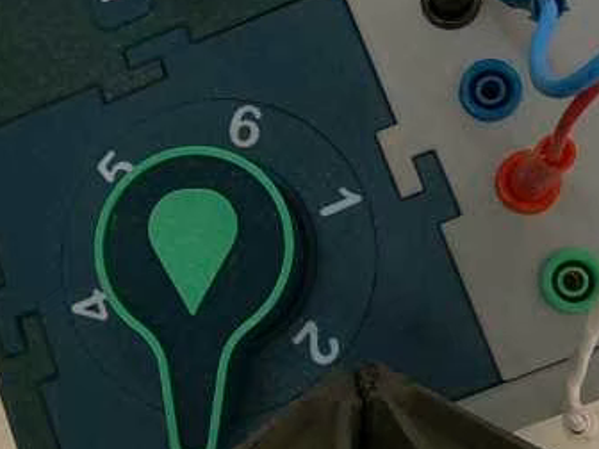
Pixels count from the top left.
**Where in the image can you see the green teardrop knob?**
(196,287)

